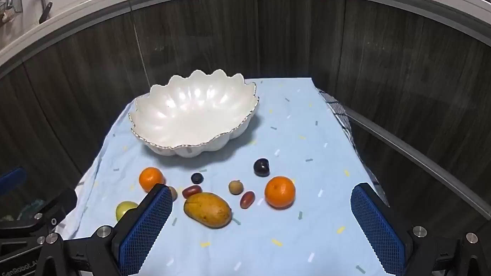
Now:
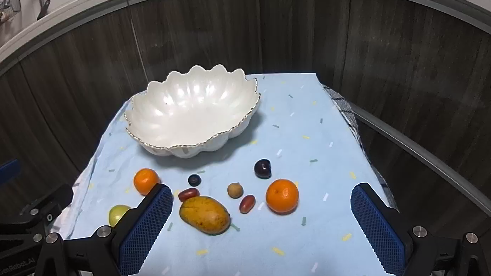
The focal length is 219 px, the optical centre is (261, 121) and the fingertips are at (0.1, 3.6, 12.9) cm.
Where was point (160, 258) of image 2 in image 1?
[165, 251]
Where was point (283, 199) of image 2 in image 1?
[280, 195]
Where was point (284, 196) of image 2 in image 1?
[282, 192]
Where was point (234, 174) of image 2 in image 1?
[234, 172]
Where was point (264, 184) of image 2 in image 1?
[263, 181]
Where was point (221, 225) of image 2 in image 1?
[223, 219]
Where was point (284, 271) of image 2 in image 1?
[283, 261]
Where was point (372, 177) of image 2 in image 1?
[365, 175]
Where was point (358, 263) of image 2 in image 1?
[352, 253]
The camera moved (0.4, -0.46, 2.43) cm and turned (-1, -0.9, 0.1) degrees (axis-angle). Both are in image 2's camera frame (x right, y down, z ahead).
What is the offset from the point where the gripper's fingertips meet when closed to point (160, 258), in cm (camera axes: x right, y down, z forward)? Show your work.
In image 1: (165, 251)
Lens distortion: too large to triangulate
Estimated depth ~ 23.0 cm
Right of the camera ~ -13.5 cm
Down from the camera ~ 18.5 cm
Offset = (right, down, depth) - fingertips = (-13.5, 18.5, 23.0) - (0.1, 3.6, 12.9) = (-13.6, 14.9, 10.1) cm
Between the fingers? no
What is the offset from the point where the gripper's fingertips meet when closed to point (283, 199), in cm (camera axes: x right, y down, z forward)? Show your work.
In image 1: (280, 195)
Lens distortion: small
With the camera's turn undone = (280, 195) rotated by (1, 0.9, -0.1) degrees = (283, 191)
Disparity in y = 191 - 199 = -8 px, too small to triangulate
Estimated depth ~ 27.3 cm
Right of the camera ~ 2.8 cm
Down from the camera ~ 10.2 cm
Offset = (right, down, depth) - fingertips = (2.8, 10.2, 27.3) - (0.1, 3.6, 12.9) = (2.7, 6.6, 14.4) cm
Between the fingers? no
